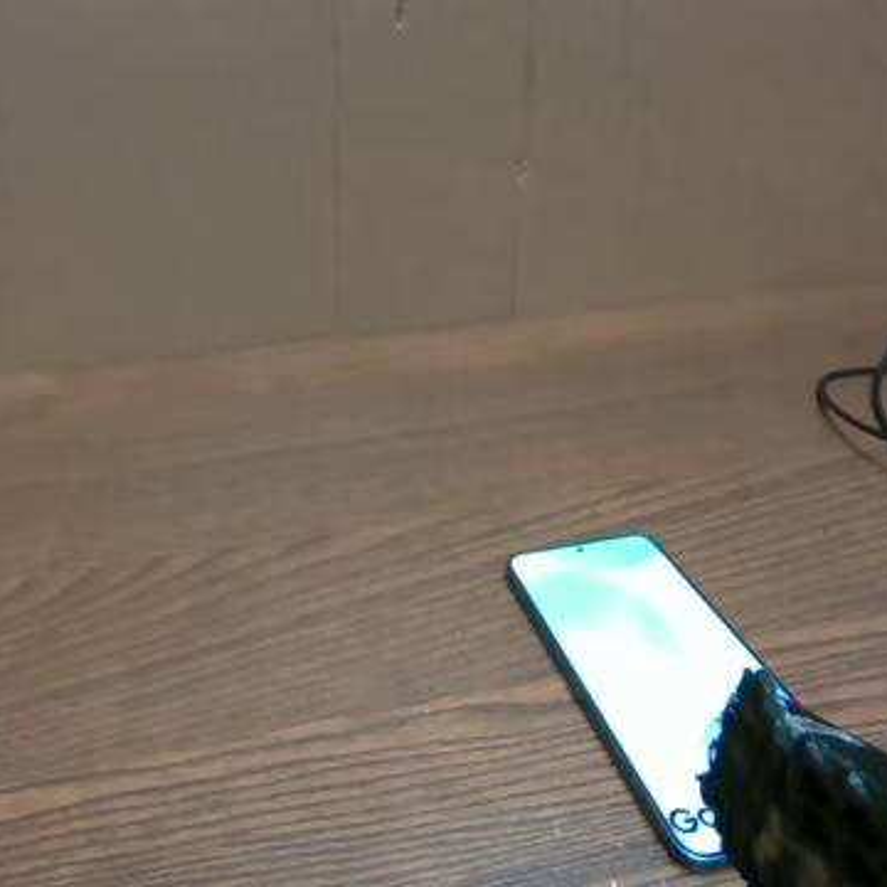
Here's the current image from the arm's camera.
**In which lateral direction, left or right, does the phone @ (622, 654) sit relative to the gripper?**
I'd say right.

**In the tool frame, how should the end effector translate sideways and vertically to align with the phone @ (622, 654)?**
It's 10.9 cm to the right and 14.4 cm down in the gripper's frame.

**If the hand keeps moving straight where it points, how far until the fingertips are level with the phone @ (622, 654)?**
18.1 cm more.

